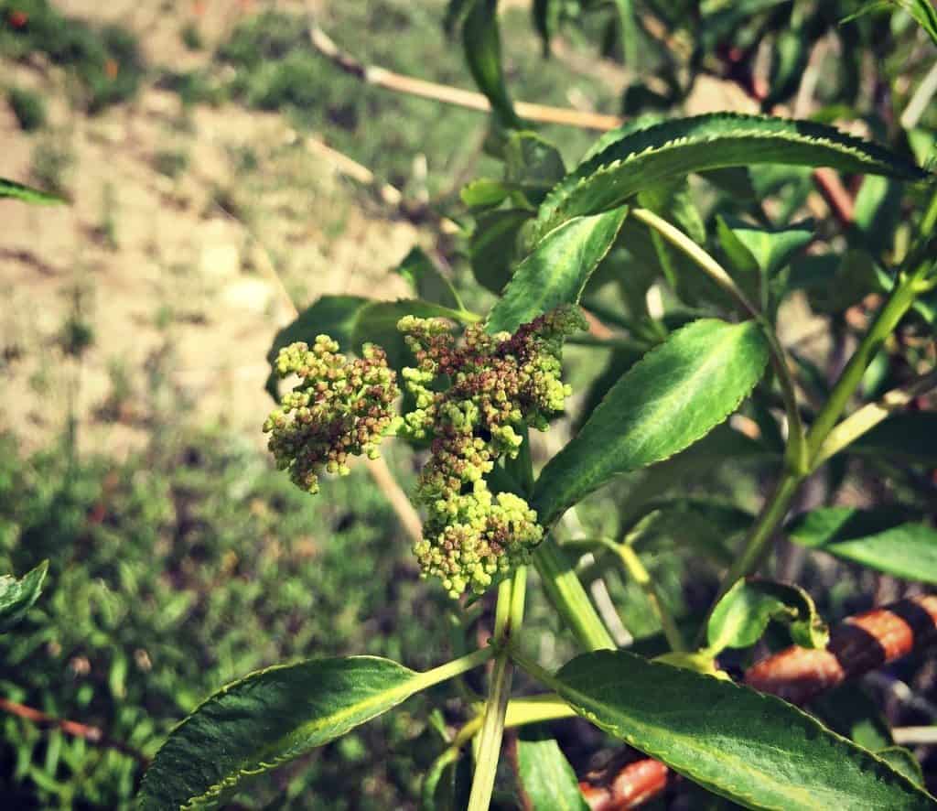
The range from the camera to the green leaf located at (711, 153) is 332 millimetres.
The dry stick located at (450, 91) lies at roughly 672 millimetres from the camera.
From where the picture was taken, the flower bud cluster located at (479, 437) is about 316 millimetres away.
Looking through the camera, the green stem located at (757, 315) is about 367 millimetres away.
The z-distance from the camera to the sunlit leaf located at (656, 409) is 341 millimetres.
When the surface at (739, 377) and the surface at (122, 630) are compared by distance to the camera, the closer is the surface at (739, 377).
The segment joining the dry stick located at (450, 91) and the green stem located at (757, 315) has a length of 345 millimetres.
